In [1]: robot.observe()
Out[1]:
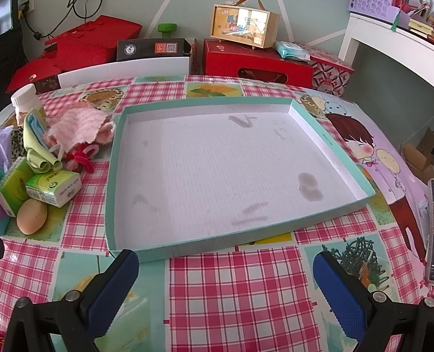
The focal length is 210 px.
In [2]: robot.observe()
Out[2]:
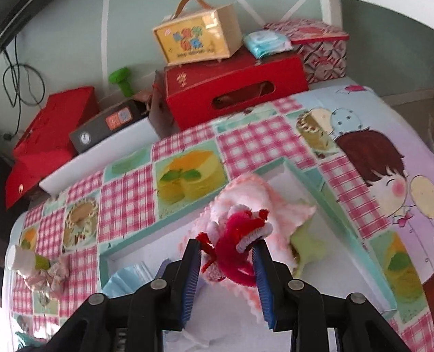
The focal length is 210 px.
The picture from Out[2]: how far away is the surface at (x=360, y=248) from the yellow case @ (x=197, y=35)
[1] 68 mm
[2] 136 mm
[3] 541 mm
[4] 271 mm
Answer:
3
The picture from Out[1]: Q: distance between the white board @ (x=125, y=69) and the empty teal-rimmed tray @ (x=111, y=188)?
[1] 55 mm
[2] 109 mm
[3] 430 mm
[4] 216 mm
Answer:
3
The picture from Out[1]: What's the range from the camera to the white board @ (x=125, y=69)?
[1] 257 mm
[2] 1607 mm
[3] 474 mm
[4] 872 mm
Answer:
3
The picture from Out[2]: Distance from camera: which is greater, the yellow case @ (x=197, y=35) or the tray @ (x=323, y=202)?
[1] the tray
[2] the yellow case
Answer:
2
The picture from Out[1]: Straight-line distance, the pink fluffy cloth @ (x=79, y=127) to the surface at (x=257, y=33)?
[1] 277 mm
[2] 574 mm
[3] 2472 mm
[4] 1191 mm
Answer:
2
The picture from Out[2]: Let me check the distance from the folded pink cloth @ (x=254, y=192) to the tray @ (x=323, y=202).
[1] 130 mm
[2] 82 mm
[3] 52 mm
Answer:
2
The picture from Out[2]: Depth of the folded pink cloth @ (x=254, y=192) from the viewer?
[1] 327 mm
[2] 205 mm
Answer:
2
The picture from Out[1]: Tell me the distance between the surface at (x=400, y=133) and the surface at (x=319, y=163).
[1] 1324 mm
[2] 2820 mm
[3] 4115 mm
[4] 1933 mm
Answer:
1
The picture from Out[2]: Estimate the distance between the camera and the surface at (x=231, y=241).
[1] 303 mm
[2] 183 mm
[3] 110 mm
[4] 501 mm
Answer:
3
